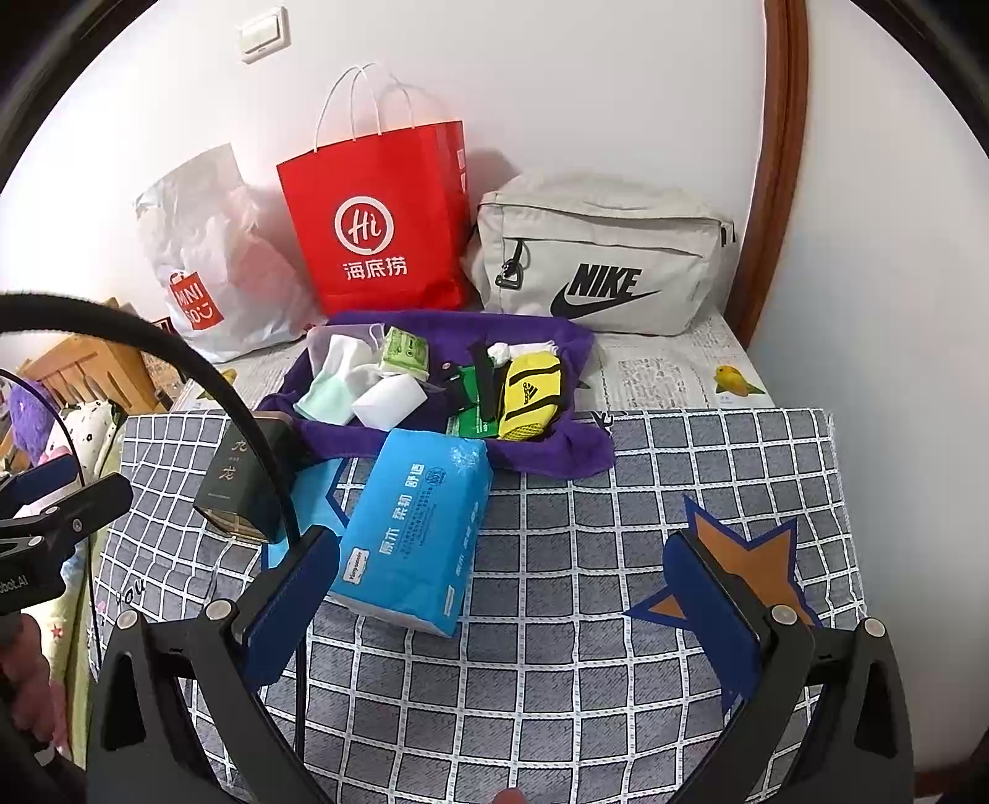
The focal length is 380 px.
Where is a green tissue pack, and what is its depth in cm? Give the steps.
Position in the image: (405, 351)
Endpoints: (385, 344), (428, 361)
Apparent span = √((428 − 385)² + (361 − 344)²) = 46 px
Actual span ≈ 5.3 cm
Distance from the camera = focal length × actual span / apparent span = 380 × 5.3 / 46 = 43.8 cm
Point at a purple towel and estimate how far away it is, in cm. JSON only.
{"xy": [575, 455], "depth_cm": 33.8}
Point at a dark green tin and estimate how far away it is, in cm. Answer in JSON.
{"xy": [238, 477], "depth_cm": 28.7}
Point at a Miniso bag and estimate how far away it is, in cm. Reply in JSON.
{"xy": [211, 260], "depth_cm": 36.1}
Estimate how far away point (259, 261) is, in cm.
42.6
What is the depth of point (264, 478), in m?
0.30
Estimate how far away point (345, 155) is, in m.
0.35
